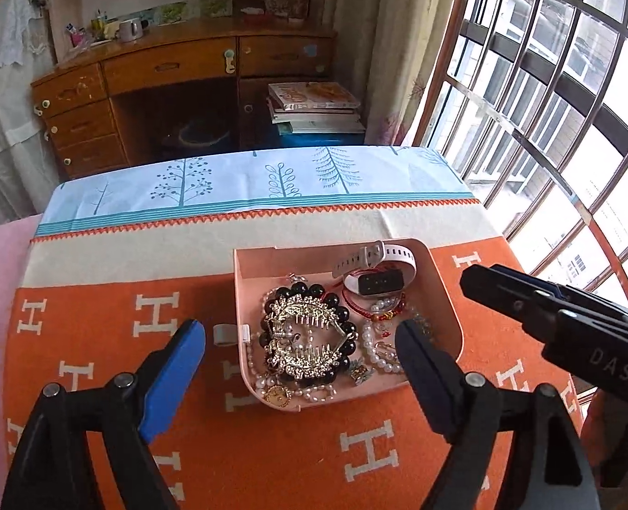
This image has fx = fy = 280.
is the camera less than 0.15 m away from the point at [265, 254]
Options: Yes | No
No
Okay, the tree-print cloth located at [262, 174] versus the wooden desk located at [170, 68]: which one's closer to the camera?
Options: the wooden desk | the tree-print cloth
the tree-print cloth
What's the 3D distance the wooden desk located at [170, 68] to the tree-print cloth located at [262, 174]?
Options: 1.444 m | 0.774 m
0.774 m
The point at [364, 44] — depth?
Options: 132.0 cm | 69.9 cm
69.9 cm
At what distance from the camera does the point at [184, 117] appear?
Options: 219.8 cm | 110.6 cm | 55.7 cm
110.6 cm
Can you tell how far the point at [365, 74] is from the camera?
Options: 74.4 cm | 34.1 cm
74.4 cm
